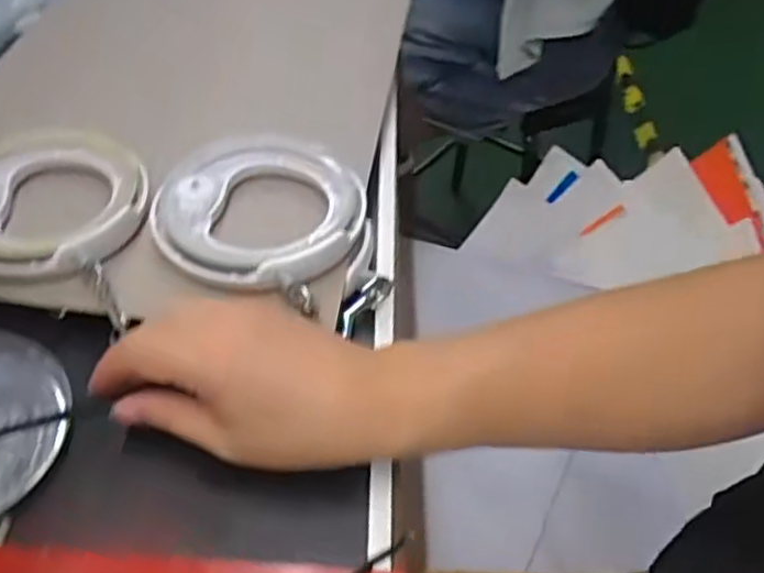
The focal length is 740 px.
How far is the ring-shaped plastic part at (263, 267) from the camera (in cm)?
47.3
